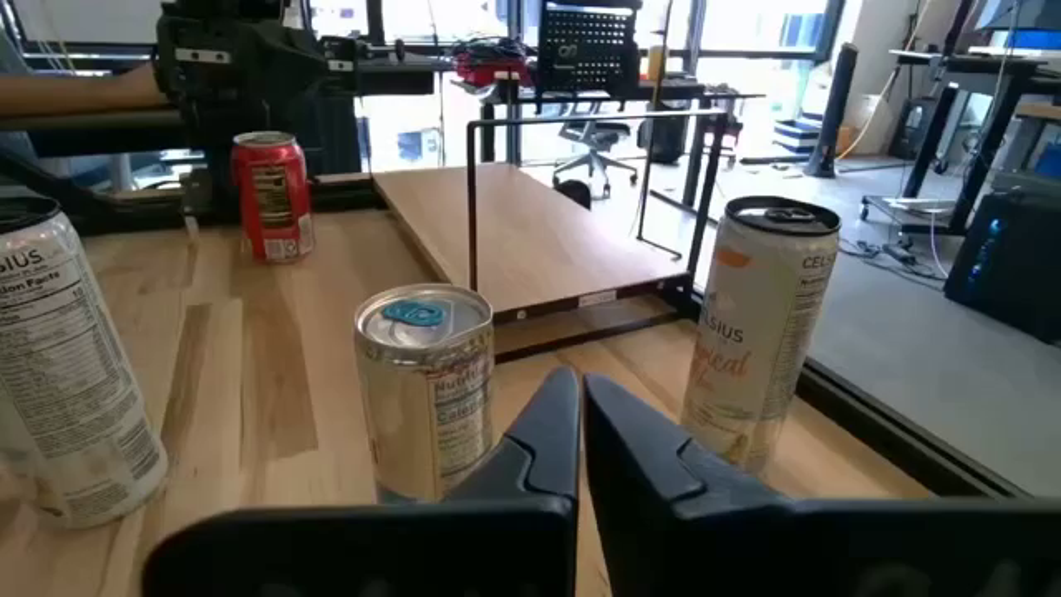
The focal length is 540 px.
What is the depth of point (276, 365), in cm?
39.7
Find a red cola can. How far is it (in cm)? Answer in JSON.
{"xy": [267, 151], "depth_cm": 49.5}
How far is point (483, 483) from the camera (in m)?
0.062
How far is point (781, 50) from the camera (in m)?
4.356
